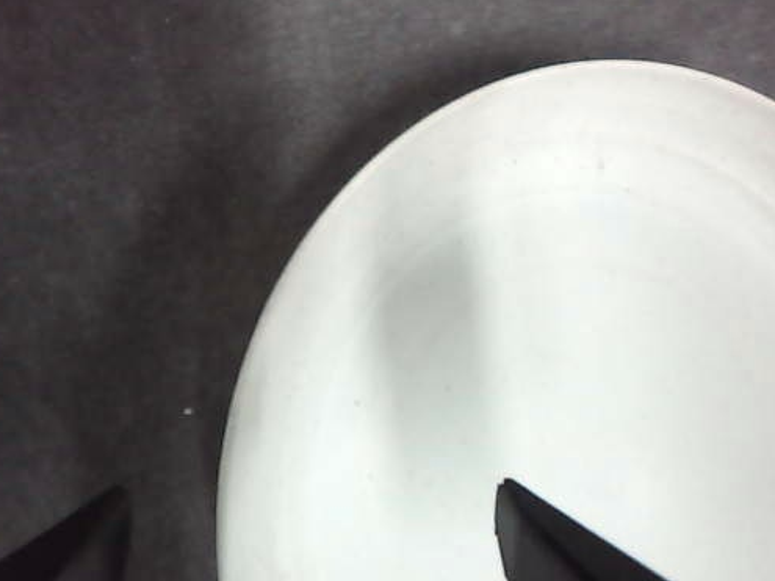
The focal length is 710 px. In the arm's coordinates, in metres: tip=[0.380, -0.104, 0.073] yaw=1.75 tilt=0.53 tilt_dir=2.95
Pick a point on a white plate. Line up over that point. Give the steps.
White plate: at (548, 296)
Where the gripper would land: (287, 488)
Gap right in the picture ≈ 0.073 m
Gap up in the picture ≈ 0.048 m
Picture right, in the arm's axes = (cos(yaw), sin(yaw)) = (cos(1.75), sin(1.75)) = (-0.178, 0.984)
Picture up, in the arm's axes = (-sin(yaw), cos(yaw)) = (-0.984, -0.178)
Move = gap right · picture right + gap up · picture up = 0.073 · (-0.178, 0.984) + 0.048 · (-0.984, -0.178) = (-0.060, 0.063) m
New position = tip + move = (0.380, -0.104) + (-0.060, 0.063) = (0.320, -0.041) m
Distance to move = √((-0.060)² + 0.063²) = 0.087 m
Lined up to begin with (within 0.02 m)? 0.087 ≥ 0.02, so no
